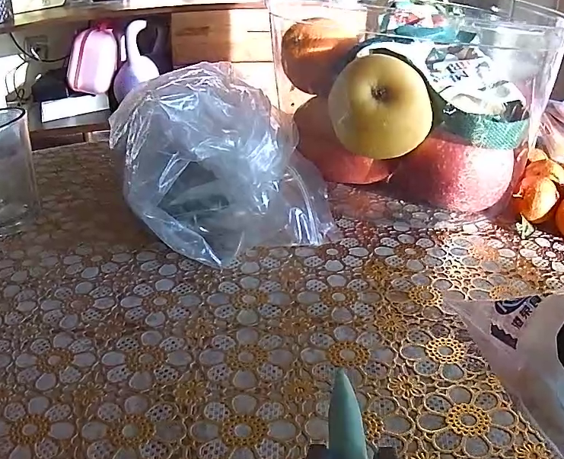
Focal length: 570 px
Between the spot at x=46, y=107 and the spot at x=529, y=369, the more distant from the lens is the spot at x=46, y=107.
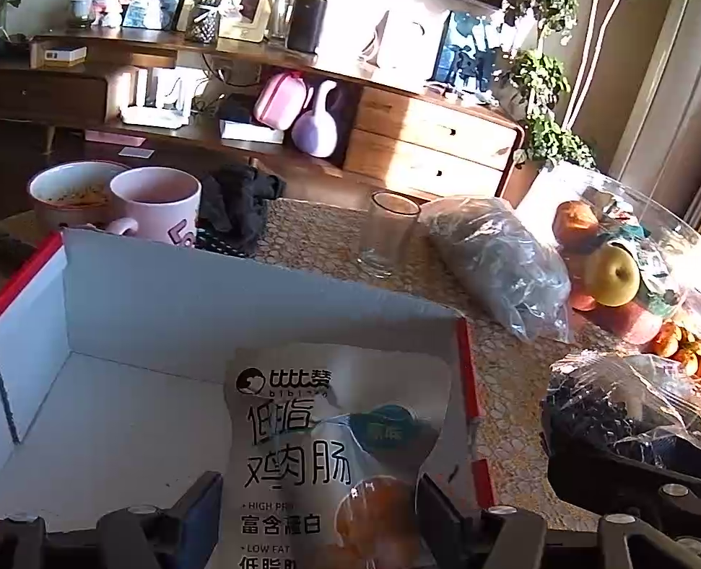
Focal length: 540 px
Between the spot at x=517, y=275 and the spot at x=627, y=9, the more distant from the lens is the spot at x=627, y=9.
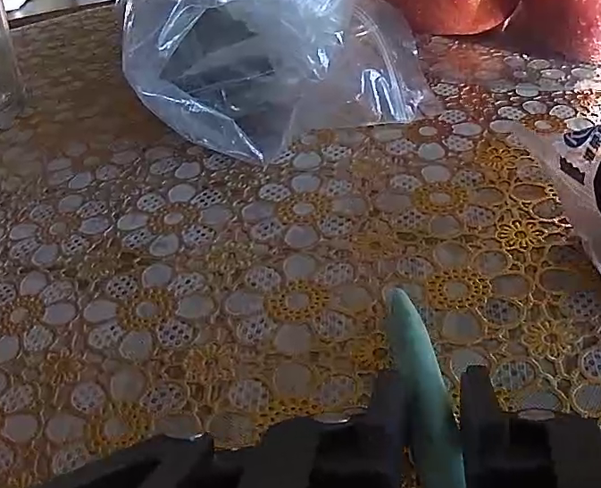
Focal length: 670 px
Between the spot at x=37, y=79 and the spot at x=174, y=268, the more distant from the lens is the spot at x=37, y=79.
